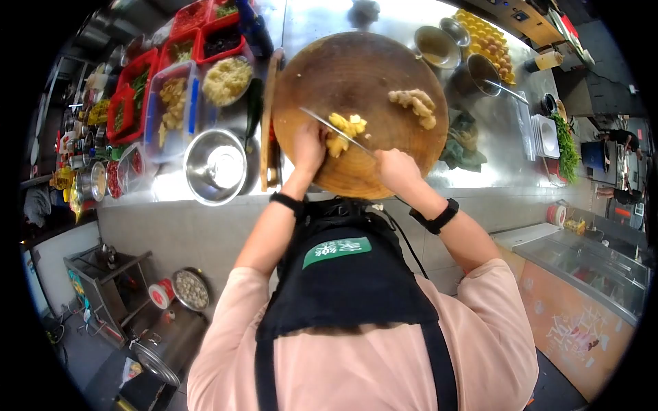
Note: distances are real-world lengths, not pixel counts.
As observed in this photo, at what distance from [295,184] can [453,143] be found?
0.481 m

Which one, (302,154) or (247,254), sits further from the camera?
(302,154)

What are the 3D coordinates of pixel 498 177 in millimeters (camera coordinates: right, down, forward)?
(608, -109, 646)

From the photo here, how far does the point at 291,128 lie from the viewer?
0.502 metres

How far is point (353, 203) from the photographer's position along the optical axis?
493mm

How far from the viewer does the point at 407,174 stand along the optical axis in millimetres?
365

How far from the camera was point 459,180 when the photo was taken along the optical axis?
630 millimetres

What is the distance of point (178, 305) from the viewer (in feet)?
4.519

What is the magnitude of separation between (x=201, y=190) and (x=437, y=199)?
22.92 inches

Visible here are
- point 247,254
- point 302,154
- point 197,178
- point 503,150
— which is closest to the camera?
point 247,254

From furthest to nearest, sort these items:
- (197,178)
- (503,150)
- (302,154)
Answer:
(503,150) → (197,178) → (302,154)

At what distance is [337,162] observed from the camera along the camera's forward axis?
488 mm

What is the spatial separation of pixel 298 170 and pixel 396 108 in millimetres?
308

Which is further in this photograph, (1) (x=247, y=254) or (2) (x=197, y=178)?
(2) (x=197, y=178)

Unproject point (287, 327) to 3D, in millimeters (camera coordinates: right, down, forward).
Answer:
(-59, 134, 199)

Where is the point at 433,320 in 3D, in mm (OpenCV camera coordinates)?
(105, 131, 198)

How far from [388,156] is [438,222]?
0.503ft

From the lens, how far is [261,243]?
1.094 feet

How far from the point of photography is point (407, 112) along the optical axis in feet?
1.652

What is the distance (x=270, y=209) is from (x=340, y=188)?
0.195m

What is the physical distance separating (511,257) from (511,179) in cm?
103.9

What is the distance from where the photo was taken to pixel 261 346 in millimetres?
179

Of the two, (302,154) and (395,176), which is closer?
(395,176)
